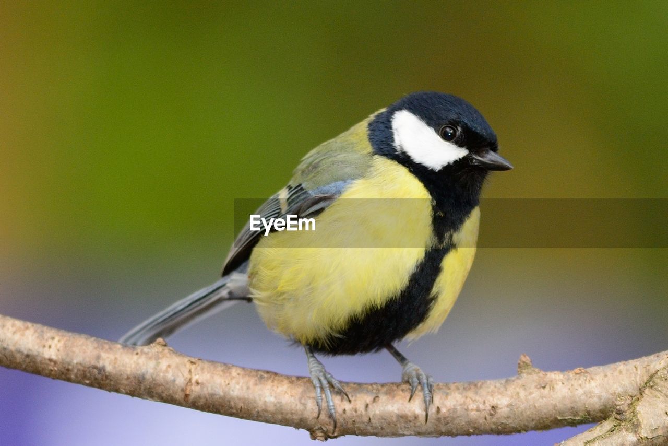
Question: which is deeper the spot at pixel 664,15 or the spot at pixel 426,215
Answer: Between the spot at pixel 664,15 and the spot at pixel 426,215, the object deeper in the scene is the spot at pixel 664,15.

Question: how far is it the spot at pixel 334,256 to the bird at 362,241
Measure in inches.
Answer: Measured in 3D, the distance from the spot at pixel 334,256 to the bird at 362,241 is 0.3 inches.

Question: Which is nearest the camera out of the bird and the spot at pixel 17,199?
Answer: Of the bird and the spot at pixel 17,199, nearest the camera position is the bird.

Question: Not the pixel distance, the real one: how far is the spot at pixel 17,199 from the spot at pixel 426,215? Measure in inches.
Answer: The distance from the spot at pixel 17,199 to the spot at pixel 426,215 is 6.8 inches.

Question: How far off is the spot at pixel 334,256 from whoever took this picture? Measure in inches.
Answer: The camera sees the spot at pixel 334,256 at a depth of 9.6 inches.

